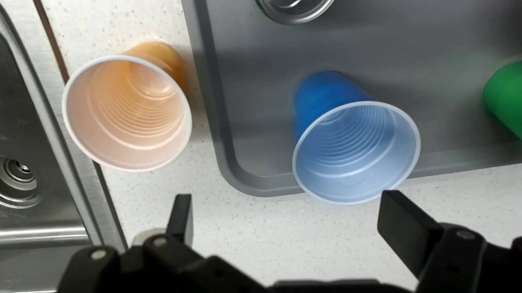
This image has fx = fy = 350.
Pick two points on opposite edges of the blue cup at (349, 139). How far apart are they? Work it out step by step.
Real span ≈ 9.0 cm
Endpoints: (315, 197), (373, 99)
Span in the image = √((373 − 315)² + (197 − 99)²) = 114 px
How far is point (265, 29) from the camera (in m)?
0.33
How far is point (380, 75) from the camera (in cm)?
34.7
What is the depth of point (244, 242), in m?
0.48
